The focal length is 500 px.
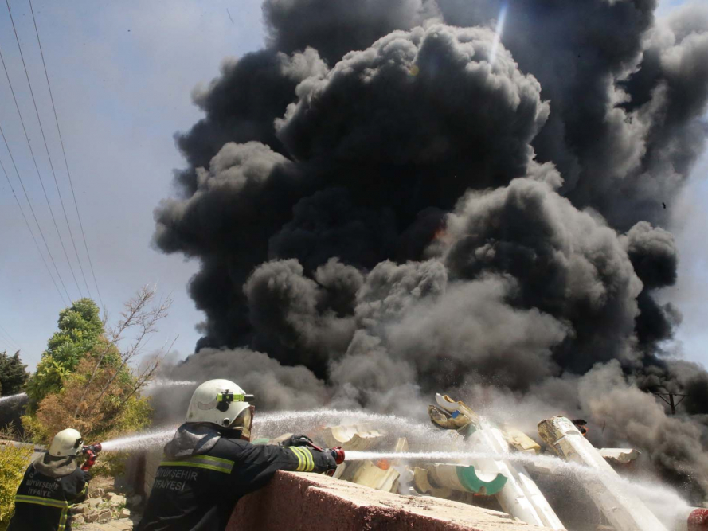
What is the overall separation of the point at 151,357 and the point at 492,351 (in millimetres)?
10222

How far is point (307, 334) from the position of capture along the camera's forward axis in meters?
21.2

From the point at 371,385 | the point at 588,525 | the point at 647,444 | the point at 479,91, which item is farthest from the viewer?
the point at 479,91

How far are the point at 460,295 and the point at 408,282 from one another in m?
2.04

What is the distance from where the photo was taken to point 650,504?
7.66 metres

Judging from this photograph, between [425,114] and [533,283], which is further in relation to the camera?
[425,114]

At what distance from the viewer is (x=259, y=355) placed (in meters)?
19.8

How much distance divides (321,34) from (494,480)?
33741 millimetres

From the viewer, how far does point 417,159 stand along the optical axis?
27.3m

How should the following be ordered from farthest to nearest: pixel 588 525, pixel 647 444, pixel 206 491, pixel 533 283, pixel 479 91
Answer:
pixel 479 91
pixel 533 283
pixel 647 444
pixel 588 525
pixel 206 491

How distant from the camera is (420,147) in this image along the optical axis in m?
26.7

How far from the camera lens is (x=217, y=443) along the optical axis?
8.08ft

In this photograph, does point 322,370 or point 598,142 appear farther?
point 598,142

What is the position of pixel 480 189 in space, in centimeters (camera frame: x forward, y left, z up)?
(2633, -656, 397)

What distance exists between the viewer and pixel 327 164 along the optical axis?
28.5 meters

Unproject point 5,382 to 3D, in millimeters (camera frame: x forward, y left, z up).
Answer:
(38823, 27427, -9226)

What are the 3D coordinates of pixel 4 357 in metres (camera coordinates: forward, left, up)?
(40.20, 28.53, -7.47)

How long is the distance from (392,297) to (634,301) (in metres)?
11.9

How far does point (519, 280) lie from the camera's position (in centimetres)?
1934

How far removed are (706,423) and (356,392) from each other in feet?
32.5

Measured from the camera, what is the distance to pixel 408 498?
84.6 inches

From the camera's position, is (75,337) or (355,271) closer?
(355,271)

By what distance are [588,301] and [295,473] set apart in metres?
20.7
